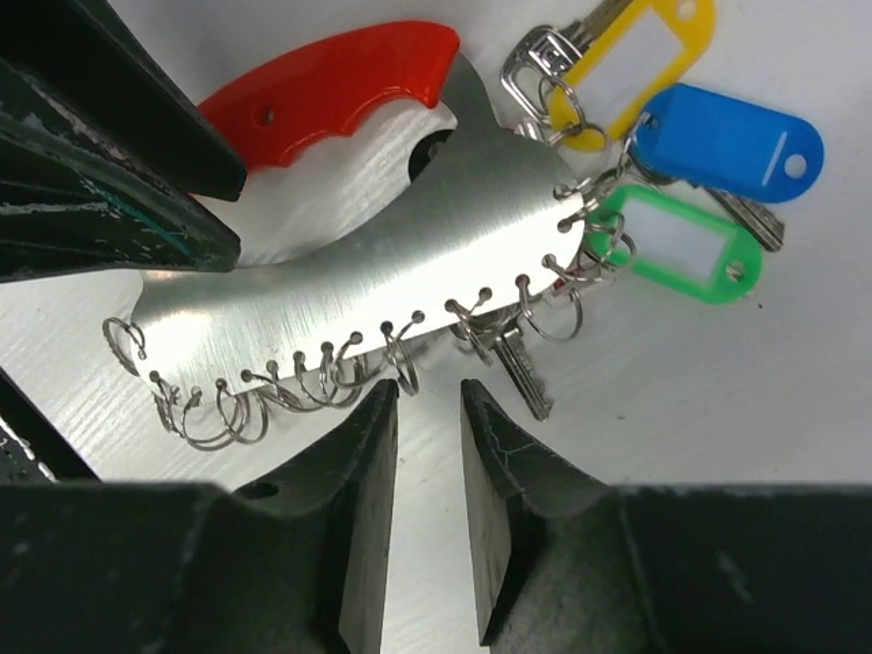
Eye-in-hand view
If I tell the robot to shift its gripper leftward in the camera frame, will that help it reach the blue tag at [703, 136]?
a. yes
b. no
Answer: b
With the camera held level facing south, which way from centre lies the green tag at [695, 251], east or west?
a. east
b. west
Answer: b
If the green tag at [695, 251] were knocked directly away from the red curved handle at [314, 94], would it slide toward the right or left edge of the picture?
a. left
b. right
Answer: b
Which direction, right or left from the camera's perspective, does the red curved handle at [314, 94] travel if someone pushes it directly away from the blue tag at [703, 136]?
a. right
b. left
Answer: b
